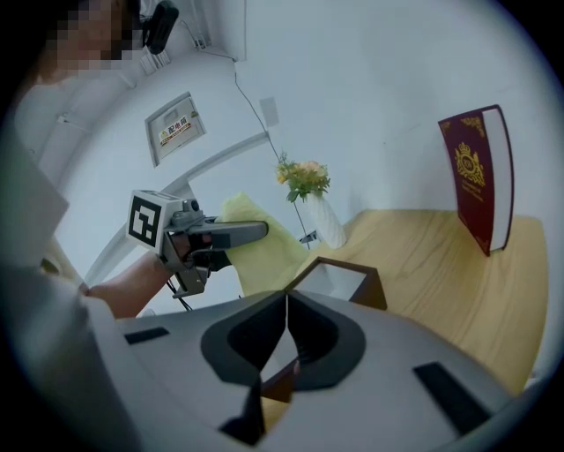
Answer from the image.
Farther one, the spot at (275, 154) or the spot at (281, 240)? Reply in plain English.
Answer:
From the camera's viewpoint, the farther of the spot at (275, 154) and the spot at (281, 240) is the spot at (275, 154).
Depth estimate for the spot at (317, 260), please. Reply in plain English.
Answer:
In this image, the depth of the spot at (317, 260) is roughly 25.3cm.
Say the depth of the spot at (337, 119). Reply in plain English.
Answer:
The spot at (337, 119) has a depth from the camera of 41.7cm.
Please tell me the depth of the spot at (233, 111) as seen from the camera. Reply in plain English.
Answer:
From the lens, the spot at (233, 111) is about 75.5cm away.
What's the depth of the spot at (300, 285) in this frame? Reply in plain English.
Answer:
Measured from the camera, the spot at (300, 285) is 23.0cm away.
